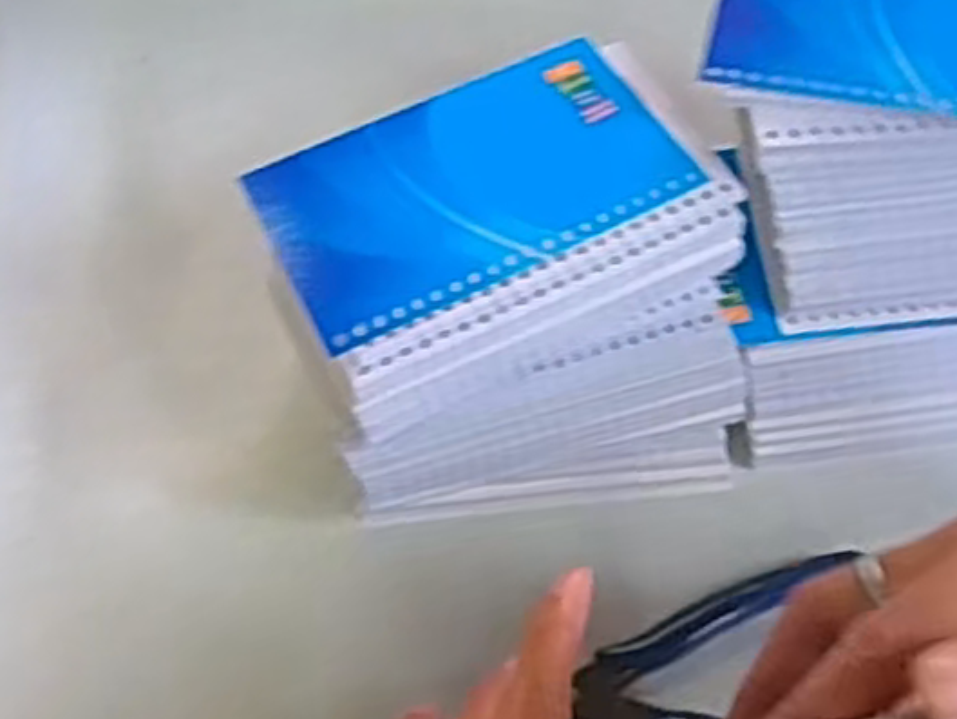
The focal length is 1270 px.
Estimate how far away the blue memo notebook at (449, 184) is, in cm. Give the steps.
Edges: (285, 278), (670, 123)
Actual size: about 13.2 cm
Apparent size = sqrt((670 - 285)^2 + (278 - 123)^2) = 415 px
Depth = focal length * actual size / apparent size = 1270 * 13.2 / 415 = 40.4 cm
